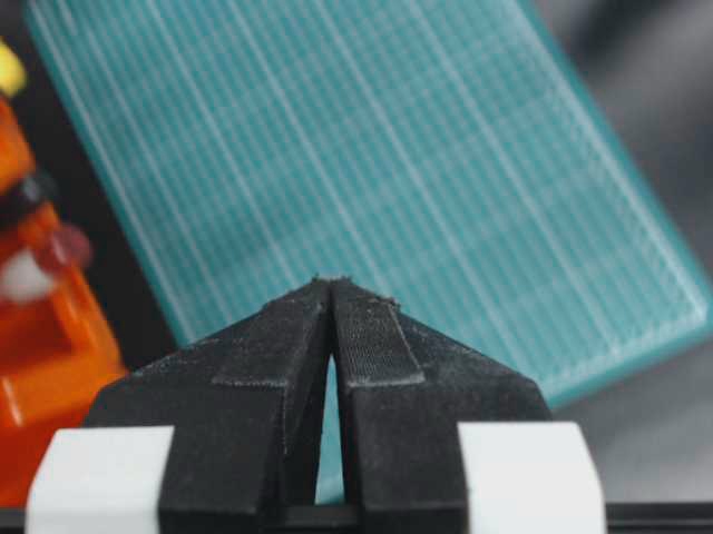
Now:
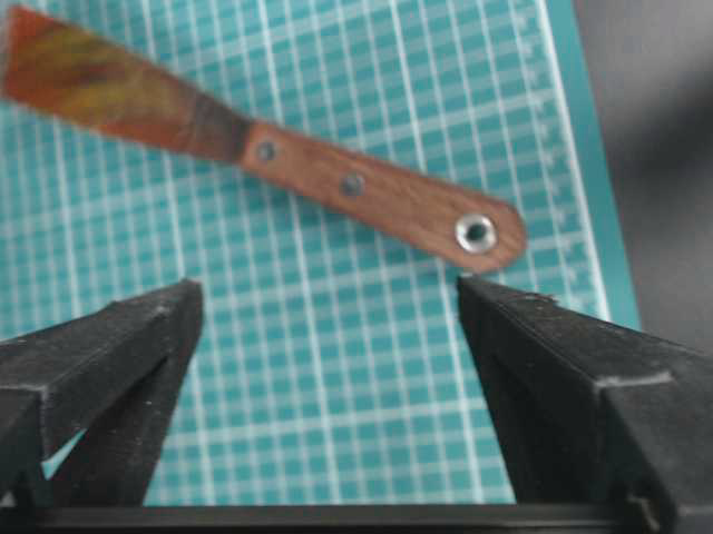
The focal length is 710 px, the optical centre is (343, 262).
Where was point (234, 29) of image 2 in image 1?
[328, 35]
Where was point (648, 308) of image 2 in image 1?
[627, 111]
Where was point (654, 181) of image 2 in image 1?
[607, 42]
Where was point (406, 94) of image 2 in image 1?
[450, 39]
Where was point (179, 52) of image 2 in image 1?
[297, 60]
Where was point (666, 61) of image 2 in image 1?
out of view
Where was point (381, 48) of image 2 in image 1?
[427, 18]
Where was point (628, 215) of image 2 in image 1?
[599, 65]
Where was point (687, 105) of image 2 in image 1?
out of view
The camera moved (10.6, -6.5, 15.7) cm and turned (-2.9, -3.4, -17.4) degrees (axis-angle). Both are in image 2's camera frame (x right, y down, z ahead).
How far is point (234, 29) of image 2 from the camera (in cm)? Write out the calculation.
Same point in image 1: (328, 35)
Lens distortion: small
With the camera's turn undone = (328, 35) rotated by (2.9, 3.4, 17.4) degrees = (445, 7)
Shift in x = 445 - 234 = 211 px
Pixels from centre = 445 - 343 = 102 px
Depth = (focal length × move right - pixels from centre × move ahead) / shift = (710 × 10.6 - 102 × 15.7) / 211 = (7526 - 1601.4) / 211 = 5924.6 / 211 = 28.1 cm
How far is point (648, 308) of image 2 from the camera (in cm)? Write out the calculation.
Same point in image 1: (627, 111)
Lens distortion: small
With the camera's turn undone = (627, 111) rotated by (2.9, 3.4, 17.4) degrees = (719, 171)
Shift in y = 171 - 308 = -137 px
Pixels from centre = 171 - 262 = -91 px
Depth = (focal length × move down - pixels from centre × move ahead) / shift = (710 × (-6.5) - (-91) × 15.7) / (-137) = (-4615 - (-1428.7)) / (-137) = -3186.3 / (-137) = 23.3 cm
